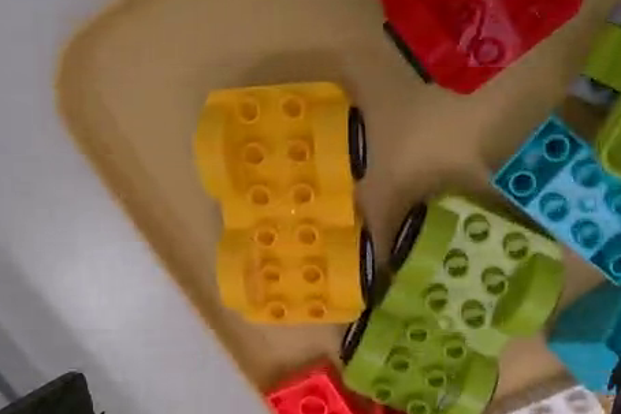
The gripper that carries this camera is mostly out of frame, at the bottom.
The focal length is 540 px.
Looking through the wrist camera, the vertical separation between the gripper's forward line and the tray at (x=121, y=75) is 0.9 in up.
The forward distance from the fingertips along the gripper's pointing direction to the tray at (x=121, y=75) is 5.9 in.
For the fingers to line up with the tray at (x=121, y=75), the hand should shift 3.7 in to the left.
